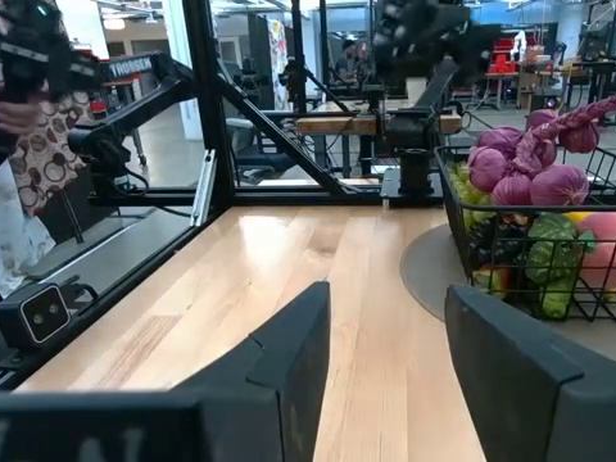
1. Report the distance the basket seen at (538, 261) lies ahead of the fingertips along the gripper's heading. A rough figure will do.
28 centimeters
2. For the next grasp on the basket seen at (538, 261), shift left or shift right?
right
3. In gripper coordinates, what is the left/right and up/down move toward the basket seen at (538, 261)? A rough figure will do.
right: 17 centimeters / down: 12 centimeters
